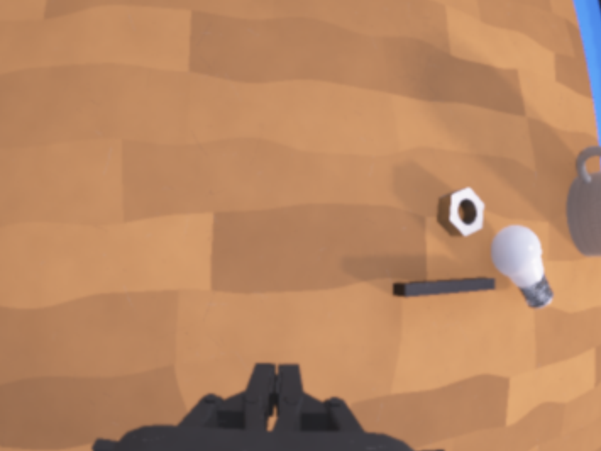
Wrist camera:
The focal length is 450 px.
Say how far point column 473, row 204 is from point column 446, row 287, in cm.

Around 6.9 cm.

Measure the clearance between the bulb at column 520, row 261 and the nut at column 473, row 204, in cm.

Around 1.9 cm.

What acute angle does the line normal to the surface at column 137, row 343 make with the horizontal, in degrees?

Around 90 degrees.

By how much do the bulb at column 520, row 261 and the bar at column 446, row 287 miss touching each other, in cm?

Around 0.9 cm.

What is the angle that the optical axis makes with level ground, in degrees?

Around 69 degrees.

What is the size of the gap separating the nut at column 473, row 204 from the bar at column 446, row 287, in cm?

Around 3.3 cm.

